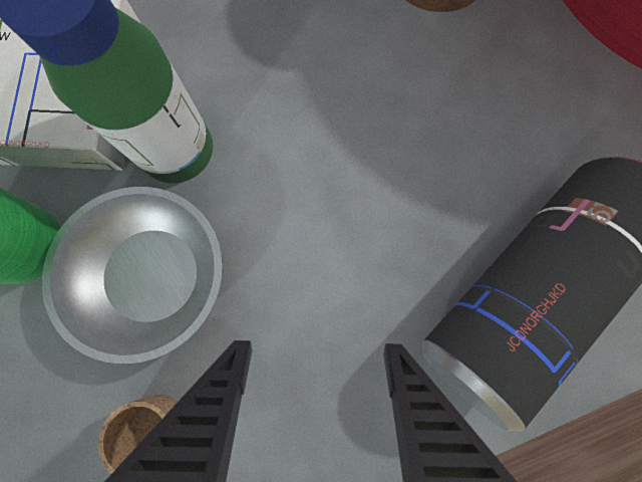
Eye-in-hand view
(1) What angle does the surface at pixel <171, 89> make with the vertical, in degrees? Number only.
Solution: 1
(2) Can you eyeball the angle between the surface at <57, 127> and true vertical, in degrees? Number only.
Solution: 90
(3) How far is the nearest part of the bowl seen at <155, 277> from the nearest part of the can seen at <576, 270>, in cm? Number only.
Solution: 10.0
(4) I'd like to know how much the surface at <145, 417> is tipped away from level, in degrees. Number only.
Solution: 0
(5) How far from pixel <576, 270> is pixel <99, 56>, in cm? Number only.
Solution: 19.7
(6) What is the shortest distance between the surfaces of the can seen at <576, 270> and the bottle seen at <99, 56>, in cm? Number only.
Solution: 14.9
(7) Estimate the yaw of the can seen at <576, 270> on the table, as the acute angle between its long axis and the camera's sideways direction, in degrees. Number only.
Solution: 45
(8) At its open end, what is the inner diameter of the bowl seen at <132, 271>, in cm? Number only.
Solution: 7.8
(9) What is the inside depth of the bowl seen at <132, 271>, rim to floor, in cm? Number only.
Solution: 1.9
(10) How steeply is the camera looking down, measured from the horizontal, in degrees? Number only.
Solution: 79
